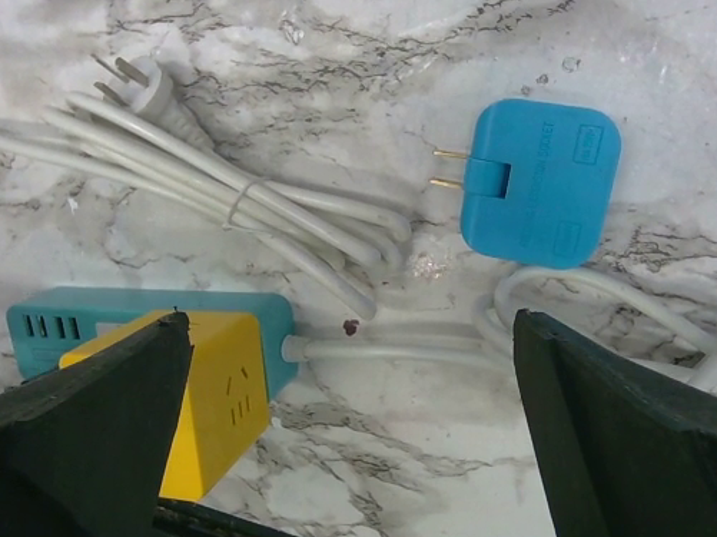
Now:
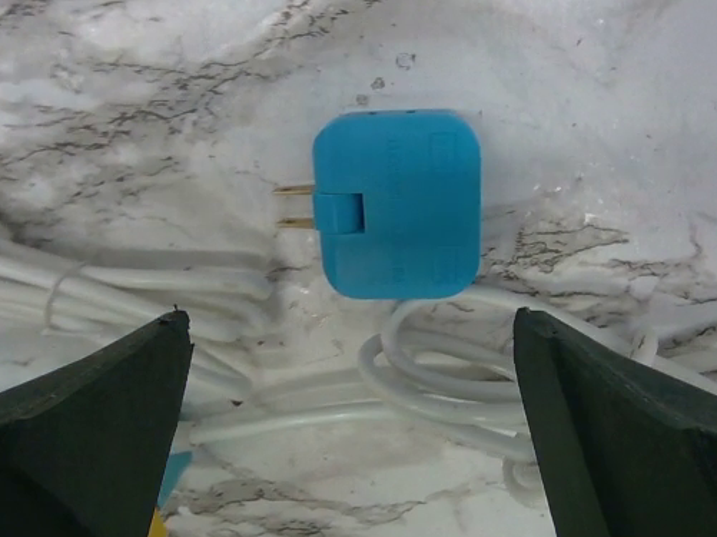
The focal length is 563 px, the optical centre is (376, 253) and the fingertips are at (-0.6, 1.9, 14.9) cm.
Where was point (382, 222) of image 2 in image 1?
[521, 193]
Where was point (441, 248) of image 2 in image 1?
[566, 227]
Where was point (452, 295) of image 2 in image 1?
[567, 270]
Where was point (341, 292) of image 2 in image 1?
[471, 247]
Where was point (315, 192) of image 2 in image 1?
[470, 157]
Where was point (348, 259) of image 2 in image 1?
[485, 218]
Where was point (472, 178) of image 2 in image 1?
[608, 172]
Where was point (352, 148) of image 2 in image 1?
[513, 124]
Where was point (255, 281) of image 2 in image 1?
[401, 222]
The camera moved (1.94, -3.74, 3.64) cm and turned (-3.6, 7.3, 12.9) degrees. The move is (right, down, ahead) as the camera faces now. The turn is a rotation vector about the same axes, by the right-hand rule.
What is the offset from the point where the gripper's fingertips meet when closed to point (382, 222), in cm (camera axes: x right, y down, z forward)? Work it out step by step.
Same point in image 1: (521, 193)
Lens distortion: small
Corrected for the turn = (521, 193) rotated by (3.6, -7.3, -12.9) degrees = (428, 136)
Disparity in y = 136 − 222 = -86 px
Pixels from centre = 136 − 253 = -117 px
Depth = (focal length × move down − pixels from centre × move ahead) / disparity = (563 × (-3.74) − (-117) × 3.64) / (-86) = (-2105.62 − (-425.88)) / (-86) = -1679.74 / (-86) = 19.5 cm
Right of the camera = (x − centre x) × depth / focal length = (382 − 376) × 19.5 / 563 = 0.2 cm
Down from the camera = (y − centre y) × depth / focal length = (222 − 253) × 19.5 / 563 = -1.1 cm
From the fingertips = (right, down, depth) − fingertips = (0.2, -1.1, 19.5) − (-0.6, 1.9, 14.9) = (0.8, -3.0, 4.6) cm
Between the fingers? no
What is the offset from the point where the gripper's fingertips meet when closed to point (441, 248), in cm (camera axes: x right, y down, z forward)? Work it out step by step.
Same point in image 1: (566, 227)
Lens distortion: small
Corrected for the turn = (566, 227) rotated by (3.6, -7.3, -12.9) degrees = (476, 160)
Disparity in y = 160 − 248 = -88 px
Pixels from centre = 160 − 253 = -93 px
Depth = (focal length × move down − pixels from centre × move ahead) / disparity = (563 × (-3.74) − (-93) × 3.64) / (-88) = (-2105.62 − (-338.52)) / (-88) = -1767.1 / (-88) = 20.1 cm
Right of the camera = (x − centre x) × depth / focal length = (441 − 376) × 20.1 / 563 = 2.3 cm
Down from the camera = (y − centre y) × depth / focal length = (248 − 253) × 20.1 / 563 = -0.2 cm
From the fingertips = (right, down, depth) − fingertips = (2.3, -0.2, 20.1) − (-0.6, 1.9, 14.9) = (2.9, -2.1, 5.2) cm
Between the fingers? no
